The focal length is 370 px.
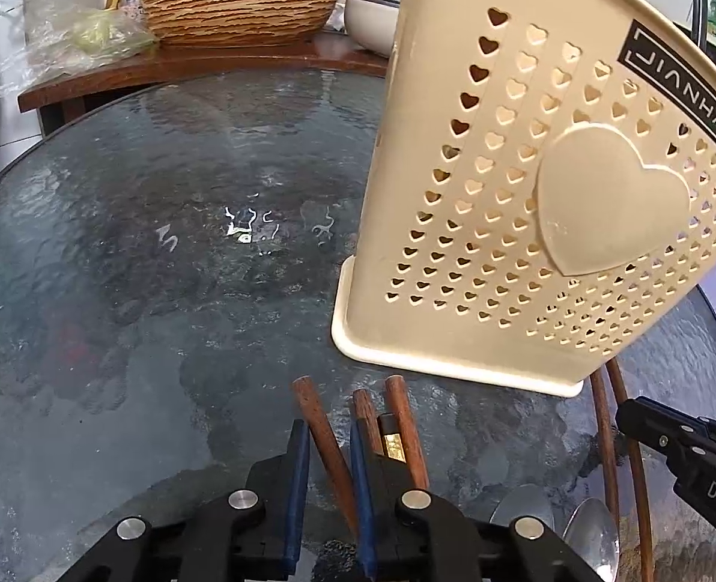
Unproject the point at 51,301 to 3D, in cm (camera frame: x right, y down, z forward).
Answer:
(-15.3, 0.0, 13.8)

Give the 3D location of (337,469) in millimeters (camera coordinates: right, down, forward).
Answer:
(-7, 63, 119)

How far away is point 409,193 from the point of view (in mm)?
94

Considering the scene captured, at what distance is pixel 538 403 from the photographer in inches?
6.15

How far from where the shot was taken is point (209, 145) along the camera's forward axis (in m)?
0.261

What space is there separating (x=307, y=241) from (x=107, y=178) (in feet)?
0.534

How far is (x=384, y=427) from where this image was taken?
13.1 centimetres

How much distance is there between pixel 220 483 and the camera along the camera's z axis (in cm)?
10.7

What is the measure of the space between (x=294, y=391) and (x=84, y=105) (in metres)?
0.673

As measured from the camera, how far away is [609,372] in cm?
17.9

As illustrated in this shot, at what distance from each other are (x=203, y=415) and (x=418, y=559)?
0.314ft

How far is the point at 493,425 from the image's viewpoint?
144 mm

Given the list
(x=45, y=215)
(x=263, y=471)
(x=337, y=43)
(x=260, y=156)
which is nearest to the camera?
(x=263, y=471)

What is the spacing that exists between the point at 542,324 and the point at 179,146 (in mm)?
278

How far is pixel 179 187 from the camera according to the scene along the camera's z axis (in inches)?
8.46

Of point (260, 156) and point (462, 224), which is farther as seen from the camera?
point (260, 156)

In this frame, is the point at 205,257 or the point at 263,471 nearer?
the point at 263,471

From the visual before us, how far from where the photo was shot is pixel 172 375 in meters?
0.131

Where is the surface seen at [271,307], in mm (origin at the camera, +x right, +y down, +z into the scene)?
(-39, 7, 163)

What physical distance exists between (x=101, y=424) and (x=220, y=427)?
4.9cm

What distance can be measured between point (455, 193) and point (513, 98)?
30 mm

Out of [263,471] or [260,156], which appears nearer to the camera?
[263,471]

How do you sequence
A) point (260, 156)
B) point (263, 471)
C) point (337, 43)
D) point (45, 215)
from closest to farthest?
1. point (263, 471)
2. point (45, 215)
3. point (260, 156)
4. point (337, 43)
